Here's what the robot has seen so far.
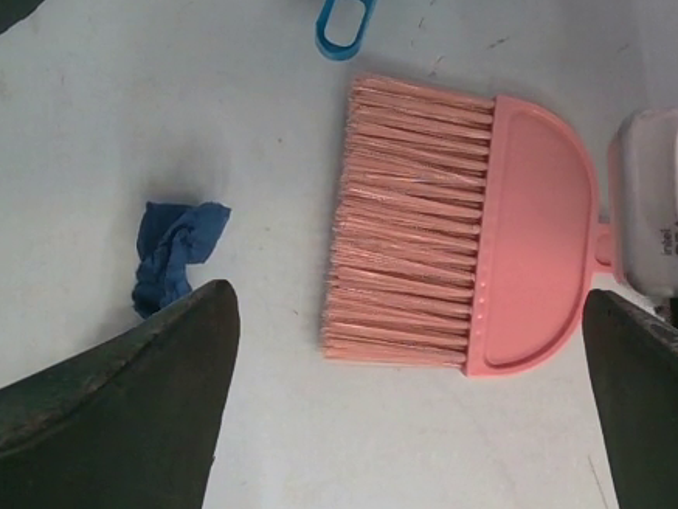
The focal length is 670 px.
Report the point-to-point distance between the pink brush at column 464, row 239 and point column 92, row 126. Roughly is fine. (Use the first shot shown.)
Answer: 16 cm.
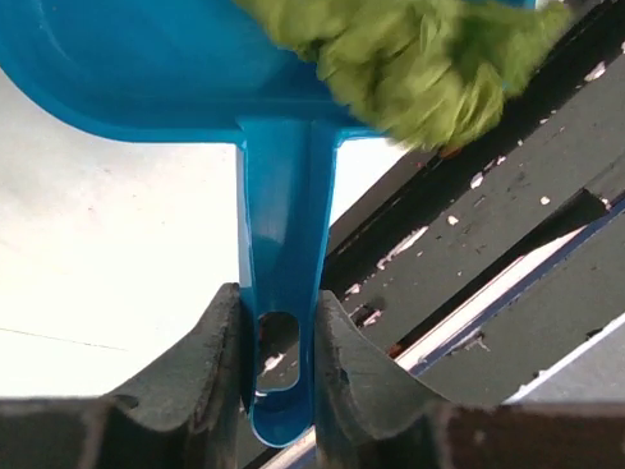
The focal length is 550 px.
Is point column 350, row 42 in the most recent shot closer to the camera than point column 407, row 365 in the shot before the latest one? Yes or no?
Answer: Yes.
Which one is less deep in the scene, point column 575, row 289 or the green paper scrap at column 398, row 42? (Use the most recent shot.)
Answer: The green paper scrap at column 398, row 42.
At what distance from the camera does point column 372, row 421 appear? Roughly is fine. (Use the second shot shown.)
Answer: 4 cm.
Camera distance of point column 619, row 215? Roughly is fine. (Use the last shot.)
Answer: 23 cm.
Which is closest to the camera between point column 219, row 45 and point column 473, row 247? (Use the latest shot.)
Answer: Point column 219, row 45.
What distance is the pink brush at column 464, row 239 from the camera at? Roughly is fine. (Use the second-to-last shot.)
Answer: 28 cm.
